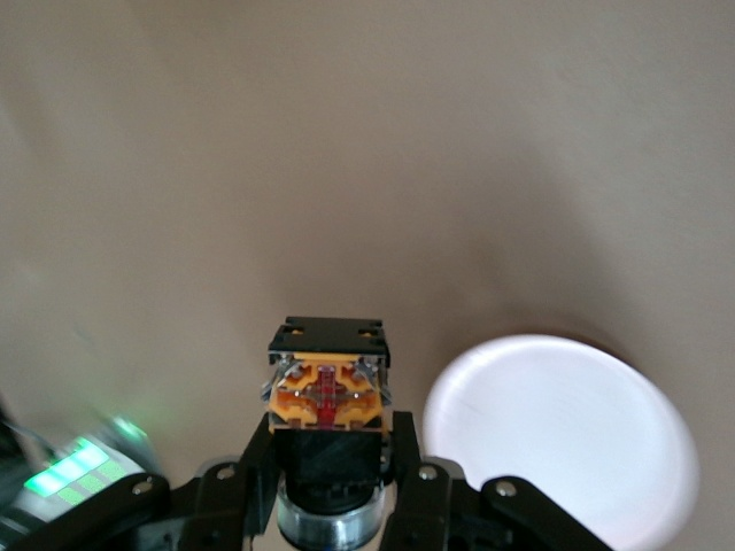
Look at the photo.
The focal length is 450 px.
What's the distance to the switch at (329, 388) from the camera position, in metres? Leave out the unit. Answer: 0.134
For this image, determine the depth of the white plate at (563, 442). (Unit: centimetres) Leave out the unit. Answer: 34.8
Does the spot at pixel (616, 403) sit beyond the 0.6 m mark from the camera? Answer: No.
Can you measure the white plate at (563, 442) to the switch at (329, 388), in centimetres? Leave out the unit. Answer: 28.7
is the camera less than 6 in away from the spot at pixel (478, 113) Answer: No.
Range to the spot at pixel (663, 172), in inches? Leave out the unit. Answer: 11.5
